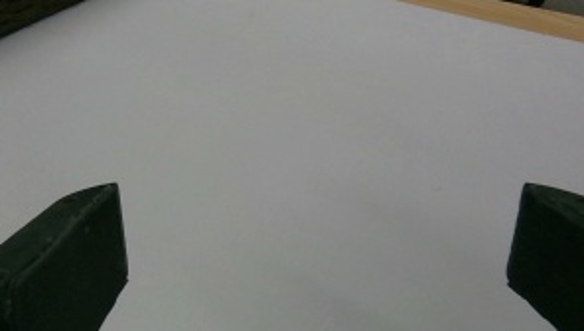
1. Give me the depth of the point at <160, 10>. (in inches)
17.4 in
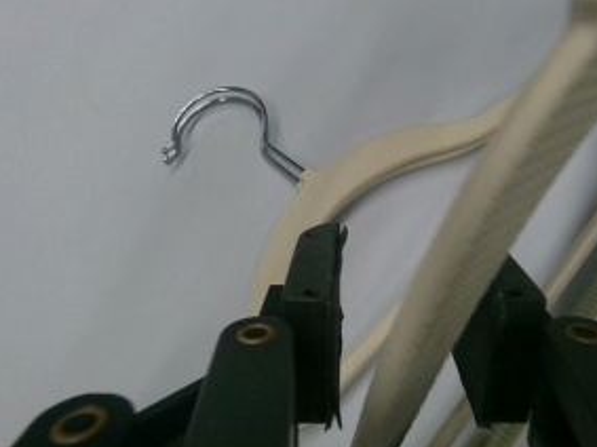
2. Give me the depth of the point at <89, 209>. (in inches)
9.2 in
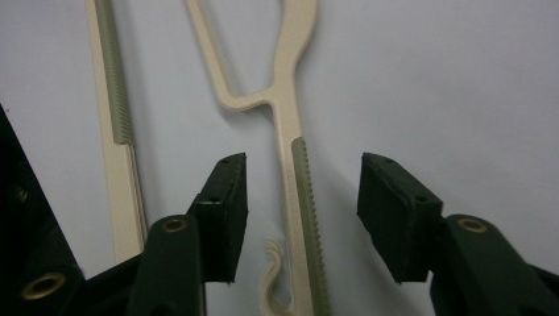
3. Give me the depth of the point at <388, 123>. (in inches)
5.1 in
